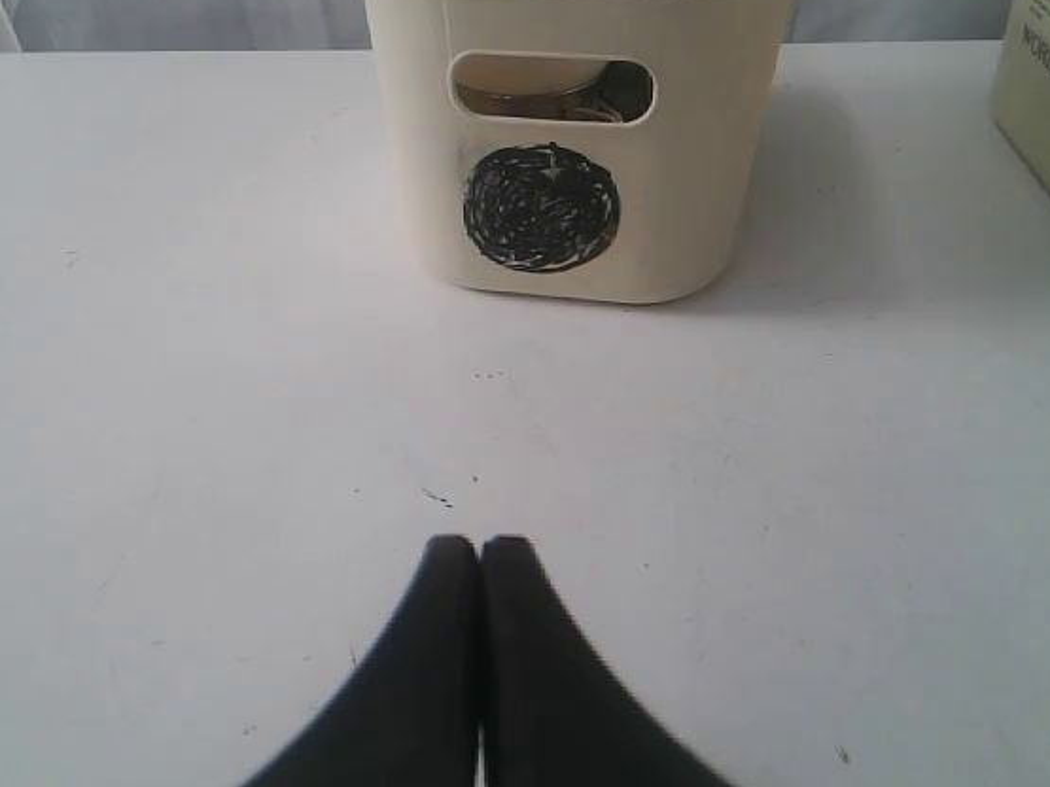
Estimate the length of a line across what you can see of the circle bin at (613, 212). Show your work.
True span ≈ 15.1 cm
Opposite edges: (388, 123), (761, 123)
Span in the image = 761 - 388 = 373 px
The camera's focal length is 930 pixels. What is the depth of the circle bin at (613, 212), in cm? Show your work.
Depth = focal length × true span / span in the image = 930 × 15.1 / 373 = 37.6 cm
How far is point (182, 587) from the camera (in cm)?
30.9
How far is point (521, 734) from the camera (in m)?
0.074
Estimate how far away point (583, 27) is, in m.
0.333
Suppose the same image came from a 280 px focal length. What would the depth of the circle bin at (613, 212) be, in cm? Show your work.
Depth = focal length × true span / span in the image = 280 × 15.1 / 373 = 11.3 cm
